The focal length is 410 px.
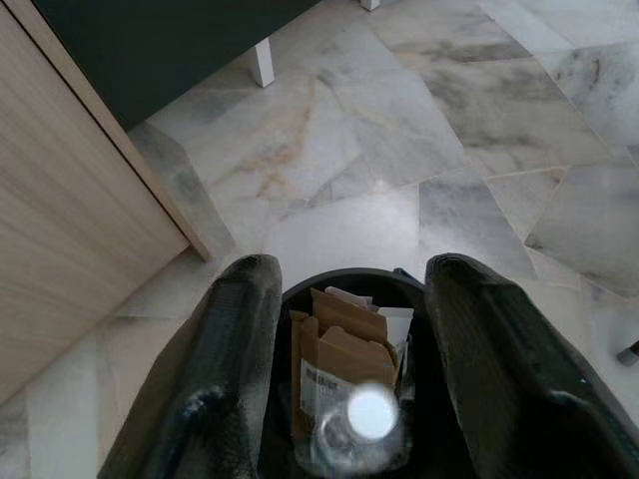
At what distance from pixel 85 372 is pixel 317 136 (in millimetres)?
675

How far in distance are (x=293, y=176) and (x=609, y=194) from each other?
27.85 inches

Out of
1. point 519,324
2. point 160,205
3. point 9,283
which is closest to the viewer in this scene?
point 519,324

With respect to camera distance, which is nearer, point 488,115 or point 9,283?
point 9,283

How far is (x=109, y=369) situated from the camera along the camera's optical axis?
0.74 meters

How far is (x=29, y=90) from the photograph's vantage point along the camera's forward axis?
14.12 inches

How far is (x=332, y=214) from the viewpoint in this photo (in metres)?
0.86

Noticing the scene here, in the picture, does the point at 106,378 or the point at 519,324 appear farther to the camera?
the point at 106,378

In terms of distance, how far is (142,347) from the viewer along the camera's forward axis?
759 millimetres

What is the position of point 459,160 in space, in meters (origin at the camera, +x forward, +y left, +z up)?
(0.923, -0.314, 0.176)

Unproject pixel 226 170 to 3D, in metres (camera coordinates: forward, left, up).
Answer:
(0.908, 0.215, 0.150)

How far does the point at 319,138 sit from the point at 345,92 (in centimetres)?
15.3

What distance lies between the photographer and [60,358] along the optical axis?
74.9 cm

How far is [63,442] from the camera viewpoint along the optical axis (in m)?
0.69

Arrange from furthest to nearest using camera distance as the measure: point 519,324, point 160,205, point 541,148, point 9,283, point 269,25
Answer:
point 541,148
point 269,25
point 160,205
point 9,283
point 519,324

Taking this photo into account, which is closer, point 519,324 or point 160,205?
point 519,324

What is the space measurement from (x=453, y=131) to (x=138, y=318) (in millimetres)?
802

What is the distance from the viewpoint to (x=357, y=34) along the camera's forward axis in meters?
1.08

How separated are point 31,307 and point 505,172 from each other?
0.92 meters

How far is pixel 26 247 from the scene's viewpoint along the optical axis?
47.2cm

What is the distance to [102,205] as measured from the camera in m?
0.52

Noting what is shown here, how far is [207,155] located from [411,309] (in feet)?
2.02

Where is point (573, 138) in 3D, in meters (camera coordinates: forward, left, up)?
(0.957, -0.597, 0.235)
